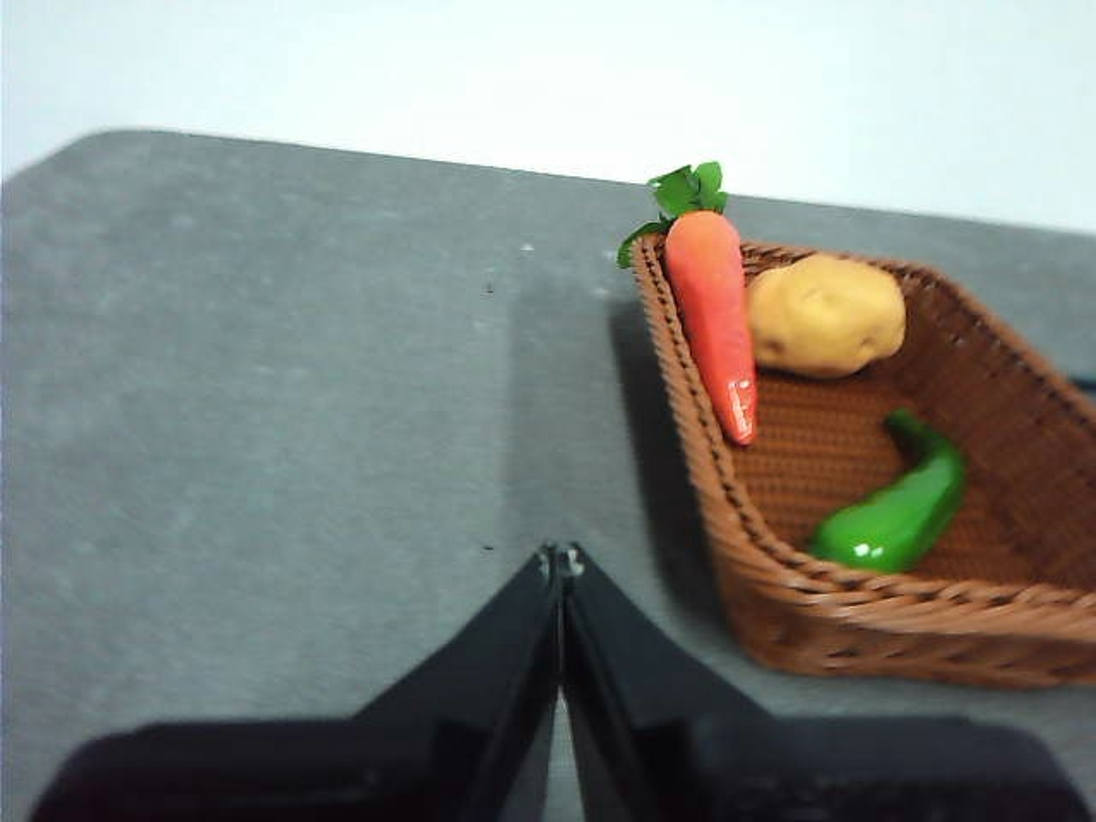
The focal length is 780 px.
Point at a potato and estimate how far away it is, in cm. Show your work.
Location: (826, 315)
Endpoints: (826, 254), (826, 377)
Size in pixels = 377 - 254 = 123 px
Actual size ≈ 6.7 cm
Depth = focal length × actual size / size in pixels = 780 × 6.7 / 123 = 42.5 cm
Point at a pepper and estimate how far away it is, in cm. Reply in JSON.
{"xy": [899, 507], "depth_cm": 29.6}
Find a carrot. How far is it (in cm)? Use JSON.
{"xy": [714, 319], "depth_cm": 38.9}
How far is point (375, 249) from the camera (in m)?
0.530
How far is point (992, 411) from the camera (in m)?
0.382
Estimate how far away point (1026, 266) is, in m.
0.702
